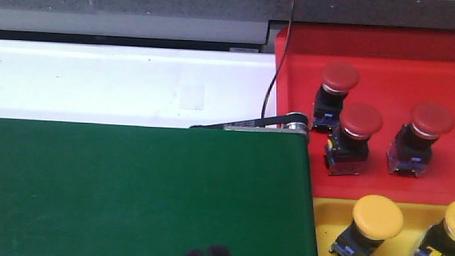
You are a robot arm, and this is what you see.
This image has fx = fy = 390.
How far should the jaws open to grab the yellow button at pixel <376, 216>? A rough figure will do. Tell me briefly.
Just about 0.04 m.
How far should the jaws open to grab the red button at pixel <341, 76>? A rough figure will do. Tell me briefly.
Just about 0.04 m.
